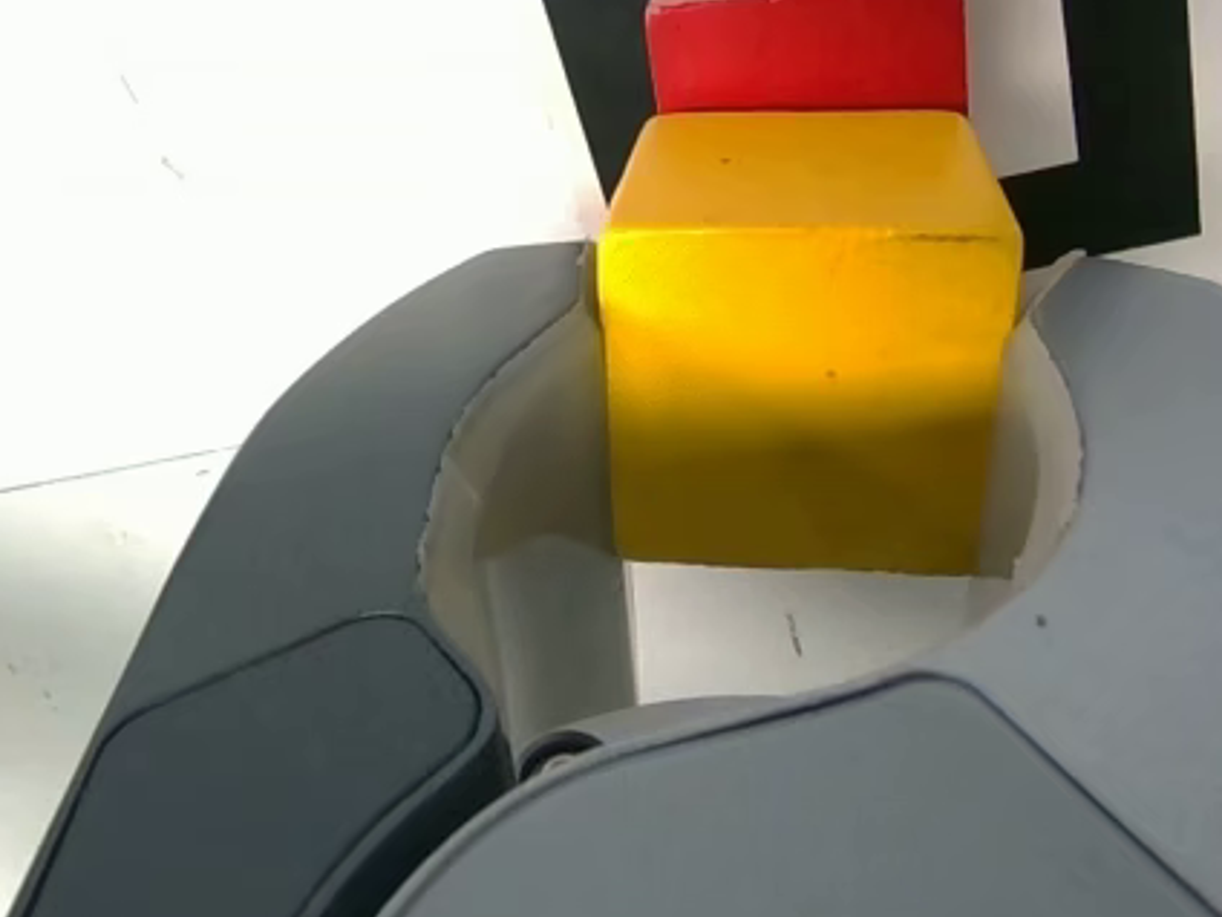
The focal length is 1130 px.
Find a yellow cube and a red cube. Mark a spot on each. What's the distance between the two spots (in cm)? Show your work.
Yellow cube: at (805, 266), depth ≈ 10.2 cm
Red cube: at (819, 21), depth ≈ 14.3 cm
Gap across the image ≈ 3.6 cm
Depth gap = 14.3 − 10.2 = 4.1 cm
Straight-line distance = √(gap across the image² + depth gap²) = √(3.6² + 4.1²) = 5.5 cm
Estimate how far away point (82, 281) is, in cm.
22.4
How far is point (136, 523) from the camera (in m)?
0.255
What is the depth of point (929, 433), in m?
0.106
